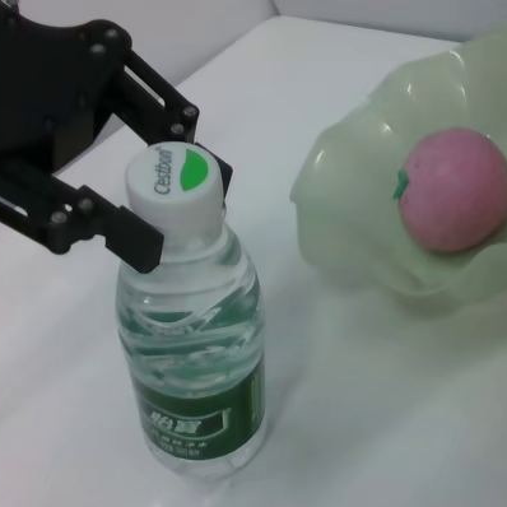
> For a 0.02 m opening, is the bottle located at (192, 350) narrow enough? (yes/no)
no
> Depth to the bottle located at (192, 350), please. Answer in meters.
0.30 m
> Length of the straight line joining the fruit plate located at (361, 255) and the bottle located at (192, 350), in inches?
5 in
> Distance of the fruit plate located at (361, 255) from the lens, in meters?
0.40 m
